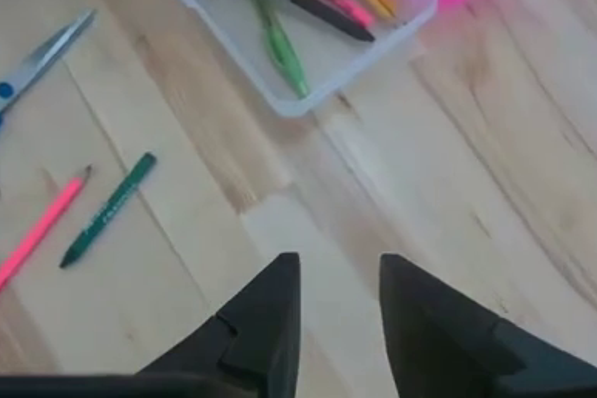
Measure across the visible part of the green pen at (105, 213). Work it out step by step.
Real size ≈ 8.8 cm
Edge pixels: (62, 267), (153, 155)
Size in pixels = √((153 − 62)² + (267 − 155)²) = 144 px
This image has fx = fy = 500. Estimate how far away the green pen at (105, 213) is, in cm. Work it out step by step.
Depth = focal length × real size ÷ size in pixels = 500 × 8.8 ÷ 144 = 30.6 cm
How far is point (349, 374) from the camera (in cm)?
30.3
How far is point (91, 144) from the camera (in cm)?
32.7
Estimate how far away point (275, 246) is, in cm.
31.8
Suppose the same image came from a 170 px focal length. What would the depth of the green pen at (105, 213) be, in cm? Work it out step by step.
Depth = focal length × real size ÷ size in pixels = 170 × 8.8 ÷ 144 = 10.4 cm
